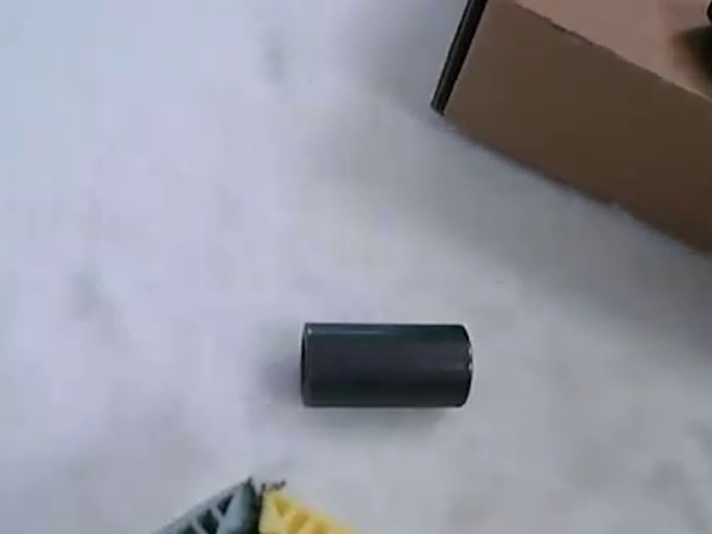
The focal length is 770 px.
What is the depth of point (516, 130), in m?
0.189
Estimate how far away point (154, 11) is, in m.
0.207
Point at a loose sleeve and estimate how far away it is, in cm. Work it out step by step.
Position in the image: (385, 365)
Edge pixels: (300, 365), (471, 367)
Size in the image = sqrt((471 - 300)^2 + (367 - 365)^2) = 171 px
True size ≈ 3.5 cm
Depth = focal length * true size / size in the image = 770 * 3.5 / 171 = 15.8 cm
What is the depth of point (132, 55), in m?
0.201
